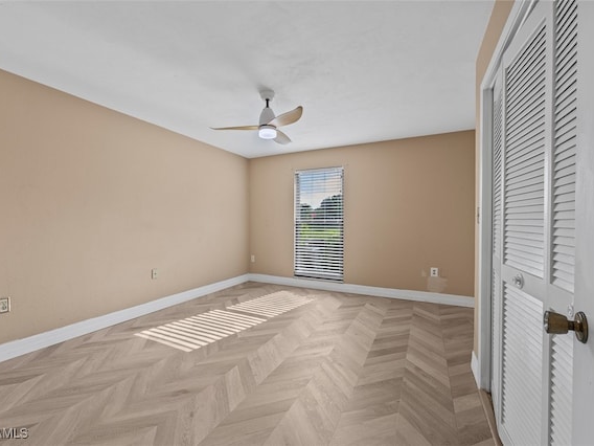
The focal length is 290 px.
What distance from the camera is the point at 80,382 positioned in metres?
2.08

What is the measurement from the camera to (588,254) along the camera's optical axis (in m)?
0.60

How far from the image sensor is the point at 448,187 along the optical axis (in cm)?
410

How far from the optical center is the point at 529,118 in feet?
3.88

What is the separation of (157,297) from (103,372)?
1593 mm

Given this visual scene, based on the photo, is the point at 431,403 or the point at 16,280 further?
the point at 16,280

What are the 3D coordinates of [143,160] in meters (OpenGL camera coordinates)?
(-1.92, 0.78, -3.60)

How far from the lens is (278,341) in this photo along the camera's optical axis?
2.80 meters

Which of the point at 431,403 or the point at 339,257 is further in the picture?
the point at 339,257

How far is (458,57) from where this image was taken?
2265 millimetres

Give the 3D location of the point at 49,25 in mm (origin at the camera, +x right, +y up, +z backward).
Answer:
(-1621, 1290, -1873)

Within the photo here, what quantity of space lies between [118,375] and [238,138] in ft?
10.5

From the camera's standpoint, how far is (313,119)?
355 centimetres

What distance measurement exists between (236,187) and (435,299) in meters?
3.67

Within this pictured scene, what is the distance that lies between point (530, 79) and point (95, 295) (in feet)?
12.7

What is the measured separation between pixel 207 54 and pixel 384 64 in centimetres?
139

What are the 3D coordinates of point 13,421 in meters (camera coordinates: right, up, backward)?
(-1.67, -1.16, -1.67)

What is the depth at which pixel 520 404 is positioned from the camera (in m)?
1.25

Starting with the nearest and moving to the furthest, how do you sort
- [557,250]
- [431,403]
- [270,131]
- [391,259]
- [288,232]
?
[557,250] → [431,403] → [270,131] → [391,259] → [288,232]

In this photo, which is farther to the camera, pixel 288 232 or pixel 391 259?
pixel 288 232

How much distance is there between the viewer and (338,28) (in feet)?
6.41

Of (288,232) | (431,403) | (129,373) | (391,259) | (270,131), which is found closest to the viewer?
(431,403)

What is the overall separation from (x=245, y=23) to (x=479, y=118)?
1727 mm
